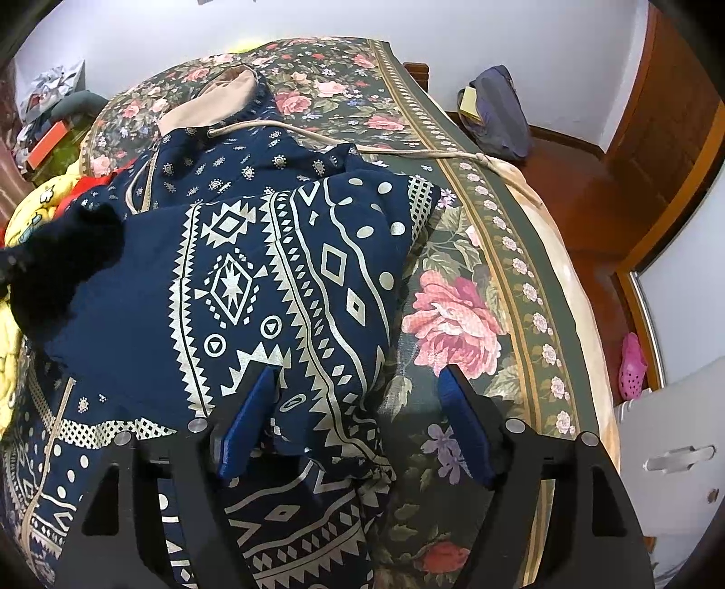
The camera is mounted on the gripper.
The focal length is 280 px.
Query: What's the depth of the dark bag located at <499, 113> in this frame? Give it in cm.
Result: 91.4 cm
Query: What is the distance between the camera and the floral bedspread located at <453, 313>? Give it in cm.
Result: 13.1 cm
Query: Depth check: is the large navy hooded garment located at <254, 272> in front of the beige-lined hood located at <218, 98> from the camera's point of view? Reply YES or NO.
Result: YES
